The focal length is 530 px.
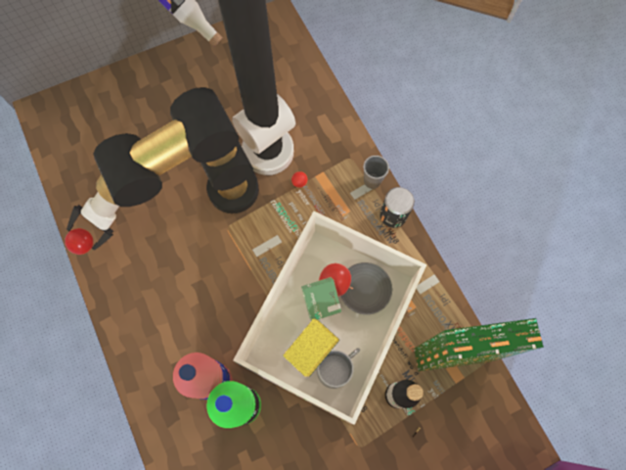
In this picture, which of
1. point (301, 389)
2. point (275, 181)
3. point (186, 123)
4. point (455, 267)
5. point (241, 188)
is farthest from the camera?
point (455, 267)

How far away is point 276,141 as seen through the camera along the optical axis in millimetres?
1363

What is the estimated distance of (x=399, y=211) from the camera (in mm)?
1313

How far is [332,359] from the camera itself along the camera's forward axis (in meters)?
1.30

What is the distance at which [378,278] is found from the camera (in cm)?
135.9

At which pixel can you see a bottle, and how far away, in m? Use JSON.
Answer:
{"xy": [233, 404], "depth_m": 0.996}

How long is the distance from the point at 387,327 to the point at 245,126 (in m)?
0.60

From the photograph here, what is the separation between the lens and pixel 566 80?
227.8 centimetres

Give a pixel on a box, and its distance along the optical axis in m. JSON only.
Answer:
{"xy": [321, 299], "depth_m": 1.225}

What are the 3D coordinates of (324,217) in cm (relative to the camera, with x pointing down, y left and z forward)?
(-4.2, -2.7, 129.5)

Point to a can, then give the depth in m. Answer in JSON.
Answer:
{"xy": [396, 207], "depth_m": 1.316}

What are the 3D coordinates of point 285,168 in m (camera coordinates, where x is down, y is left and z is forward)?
(-0.183, 0.077, 1.468)

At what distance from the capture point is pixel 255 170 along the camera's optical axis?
1.45m

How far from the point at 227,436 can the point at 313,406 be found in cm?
21.3

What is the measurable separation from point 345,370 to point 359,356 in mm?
48

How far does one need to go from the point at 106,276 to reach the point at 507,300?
1.40 m

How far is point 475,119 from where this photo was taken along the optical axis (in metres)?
2.21

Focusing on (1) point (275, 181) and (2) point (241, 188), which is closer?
(2) point (241, 188)

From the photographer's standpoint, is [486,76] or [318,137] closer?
[318,137]

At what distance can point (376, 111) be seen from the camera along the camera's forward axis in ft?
7.29
